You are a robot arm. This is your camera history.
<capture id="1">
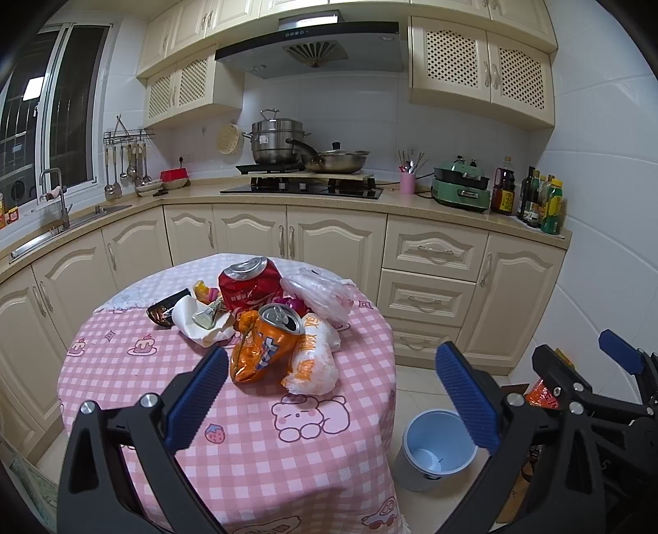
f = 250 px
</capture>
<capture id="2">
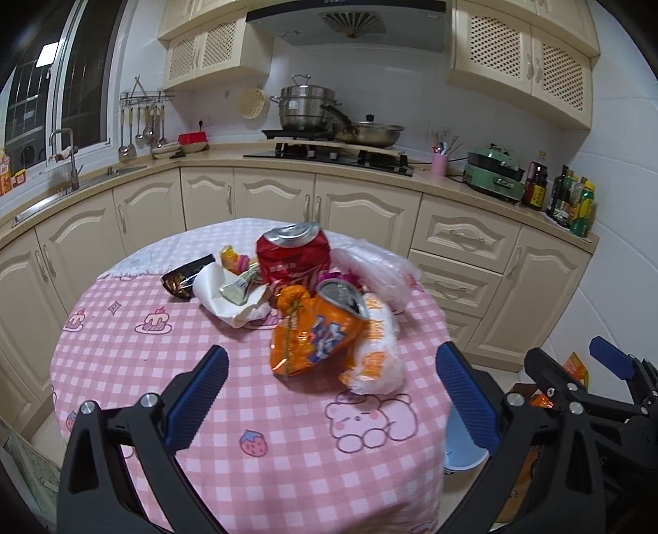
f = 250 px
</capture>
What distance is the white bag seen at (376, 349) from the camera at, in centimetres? about 21.2 cm
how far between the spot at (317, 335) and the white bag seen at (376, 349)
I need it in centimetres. about 5.4 cm
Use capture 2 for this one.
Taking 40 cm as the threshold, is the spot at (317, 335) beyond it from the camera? no
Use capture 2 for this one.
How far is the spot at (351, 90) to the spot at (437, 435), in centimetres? about 155.3 cm
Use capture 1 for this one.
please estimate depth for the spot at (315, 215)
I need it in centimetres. about 99.2 cm
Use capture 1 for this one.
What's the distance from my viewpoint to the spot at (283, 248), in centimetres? about 109.4 cm
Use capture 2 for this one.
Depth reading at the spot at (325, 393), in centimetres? about 21.6 cm
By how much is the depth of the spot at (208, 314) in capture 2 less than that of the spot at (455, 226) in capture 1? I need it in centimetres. 56.8 cm
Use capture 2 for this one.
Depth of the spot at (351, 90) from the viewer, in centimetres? about 116.7 cm
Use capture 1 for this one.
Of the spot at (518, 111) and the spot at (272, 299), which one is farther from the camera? the spot at (518, 111)
